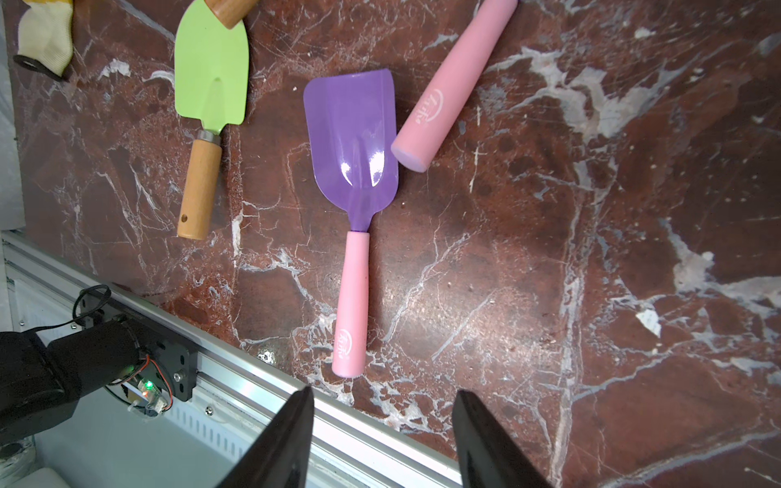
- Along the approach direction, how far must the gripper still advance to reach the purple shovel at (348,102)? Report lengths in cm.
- 14.6 centimeters forward.
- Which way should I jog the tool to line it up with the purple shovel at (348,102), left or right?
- Easy: left.
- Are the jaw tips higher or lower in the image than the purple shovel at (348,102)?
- In the image, the jaw tips appear lower than the purple shovel at (348,102).
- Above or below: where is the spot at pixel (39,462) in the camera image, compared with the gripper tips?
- In the camera image, the spot at pixel (39,462) is below the gripper tips.
